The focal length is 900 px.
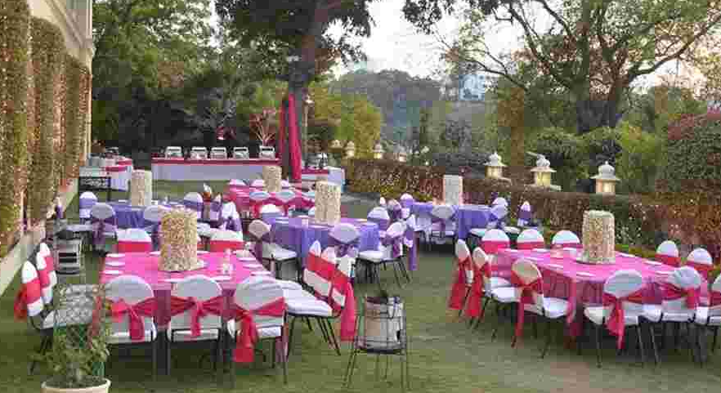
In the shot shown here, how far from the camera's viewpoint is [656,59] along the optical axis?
28.5 metres

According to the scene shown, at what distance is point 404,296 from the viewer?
10763 millimetres

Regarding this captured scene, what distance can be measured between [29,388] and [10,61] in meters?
4.26

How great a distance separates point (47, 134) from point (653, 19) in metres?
20.3

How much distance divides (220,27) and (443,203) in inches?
1212

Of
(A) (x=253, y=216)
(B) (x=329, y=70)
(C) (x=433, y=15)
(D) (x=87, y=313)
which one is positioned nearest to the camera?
(D) (x=87, y=313)

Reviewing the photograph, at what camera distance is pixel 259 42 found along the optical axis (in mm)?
32335

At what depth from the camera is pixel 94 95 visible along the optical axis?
33.8 metres

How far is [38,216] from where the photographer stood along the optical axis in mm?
12323

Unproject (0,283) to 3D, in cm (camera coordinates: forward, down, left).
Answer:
(978, 96, 393)

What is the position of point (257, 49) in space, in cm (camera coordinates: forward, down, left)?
(3234, -530, 373)

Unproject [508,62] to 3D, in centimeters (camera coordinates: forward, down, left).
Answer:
(3142, -467, -517)

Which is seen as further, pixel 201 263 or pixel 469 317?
pixel 469 317

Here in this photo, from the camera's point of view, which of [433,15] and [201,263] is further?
[433,15]

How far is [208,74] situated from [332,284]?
25772mm

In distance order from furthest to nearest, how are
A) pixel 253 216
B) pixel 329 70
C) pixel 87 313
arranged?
pixel 329 70 → pixel 253 216 → pixel 87 313

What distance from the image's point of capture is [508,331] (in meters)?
9.07

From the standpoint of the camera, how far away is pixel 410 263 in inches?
491

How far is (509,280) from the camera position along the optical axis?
9.32m

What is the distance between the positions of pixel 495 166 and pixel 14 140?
12.8 metres

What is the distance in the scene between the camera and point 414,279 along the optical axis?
12.1 m

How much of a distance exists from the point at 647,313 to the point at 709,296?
78cm
